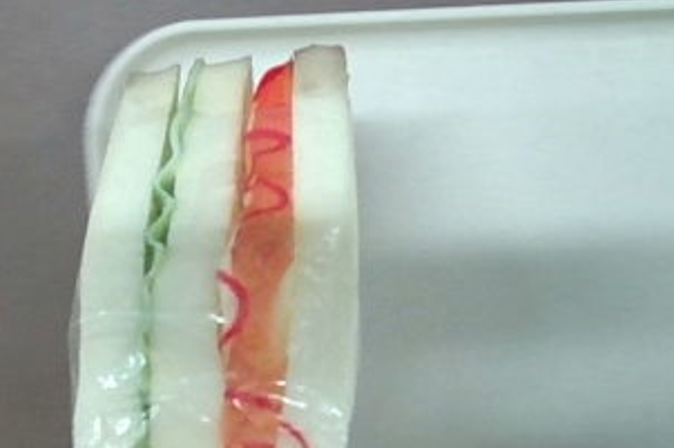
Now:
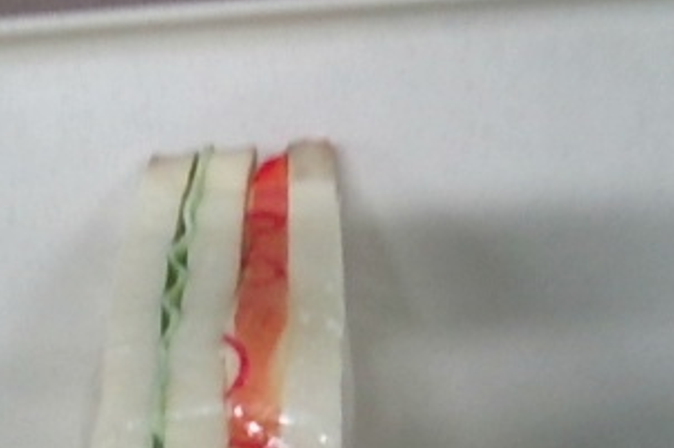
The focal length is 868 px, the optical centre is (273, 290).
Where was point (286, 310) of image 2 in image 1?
moved
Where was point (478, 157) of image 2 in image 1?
[659, 146]
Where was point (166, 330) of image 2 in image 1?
moved
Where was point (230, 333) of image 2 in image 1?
moved
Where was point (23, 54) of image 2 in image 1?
[277, 48]
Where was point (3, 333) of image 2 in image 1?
hidden
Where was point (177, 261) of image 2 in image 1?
moved
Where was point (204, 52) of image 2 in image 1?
[431, 50]
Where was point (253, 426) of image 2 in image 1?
moved
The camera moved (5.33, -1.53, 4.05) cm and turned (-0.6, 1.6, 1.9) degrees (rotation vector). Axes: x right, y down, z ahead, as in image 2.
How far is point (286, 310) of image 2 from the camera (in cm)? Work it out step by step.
In image 1: it moved, so can't triangulate
Depth ≈ 17.3 cm
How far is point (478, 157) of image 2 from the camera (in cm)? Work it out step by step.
In image 1: (659, 146)
Lens distortion: small
With the camera's turn undone = (659, 146) rotated by (0.6, -1.6, -1.9) degrees = (626, 126)
Shift in x = 626 - 478 = 148 px
Pixels from centre = 626 - 273 = 353 px
Depth = (focal length · move right - pixels from centre · move ahead) / shift = (868 · 5.33 - 353 · 4.05) / 148 = (4626.44 - 1429.65) / 148 = 3196.79 / 148 = 21.6 cm
